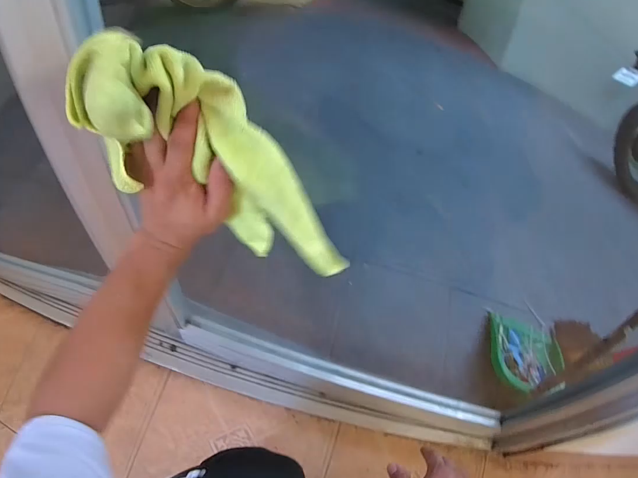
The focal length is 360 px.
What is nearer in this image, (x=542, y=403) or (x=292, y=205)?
(x=292, y=205)

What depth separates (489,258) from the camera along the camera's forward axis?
111.0 centimetres

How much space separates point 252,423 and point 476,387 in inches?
22.60

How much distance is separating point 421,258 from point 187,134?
35.33 inches

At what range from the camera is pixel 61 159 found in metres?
0.337

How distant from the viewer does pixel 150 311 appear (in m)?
0.315

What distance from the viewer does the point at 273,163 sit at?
262mm

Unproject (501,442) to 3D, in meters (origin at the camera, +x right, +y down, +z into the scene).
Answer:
(0.503, 0.498, 0.737)

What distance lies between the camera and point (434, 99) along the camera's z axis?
1.718 meters

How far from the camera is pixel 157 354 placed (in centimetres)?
74.2

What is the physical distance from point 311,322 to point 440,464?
0.521 metres

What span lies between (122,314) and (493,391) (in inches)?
35.45

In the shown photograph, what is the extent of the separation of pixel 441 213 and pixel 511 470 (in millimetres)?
847

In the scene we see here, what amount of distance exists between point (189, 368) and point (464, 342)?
0.710m

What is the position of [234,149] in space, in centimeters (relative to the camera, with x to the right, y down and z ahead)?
(-6.1, -6.8, 25.9)

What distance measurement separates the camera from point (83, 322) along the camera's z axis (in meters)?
0.286

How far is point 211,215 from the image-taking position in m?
0.310

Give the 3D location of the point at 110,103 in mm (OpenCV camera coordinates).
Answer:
(-124, -88, 183)

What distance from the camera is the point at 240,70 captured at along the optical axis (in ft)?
5.493

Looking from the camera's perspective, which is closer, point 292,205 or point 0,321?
point 292,205
